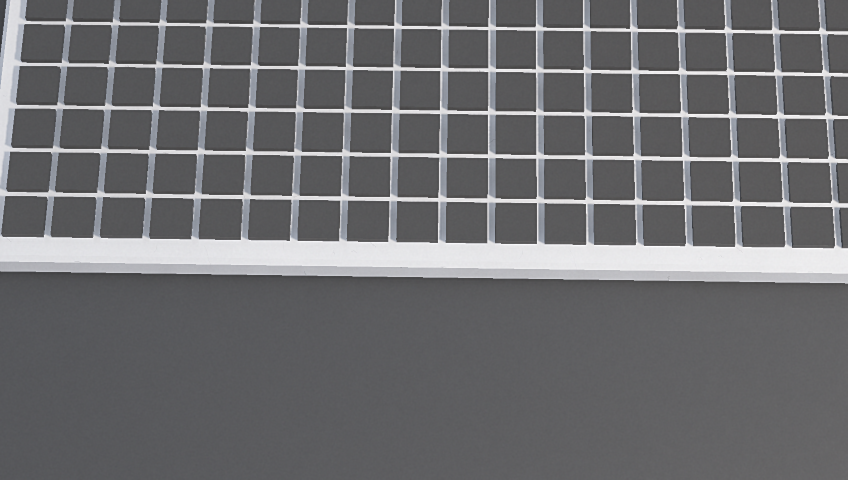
Query: How far apart are the keyboard at x=427, y=138 and point x=47, y=229 in real space, point to point (cm)?
Result: 15.2 cm
Query: From the camera, how far is point x=734, y=169 (cm)?
Result: 77.2 cm
Query: Estimate how far point x=555, y=92 lies from point x=734, y=169 in the physical scene. Report lengths in cm.
Result: 7.7 cm
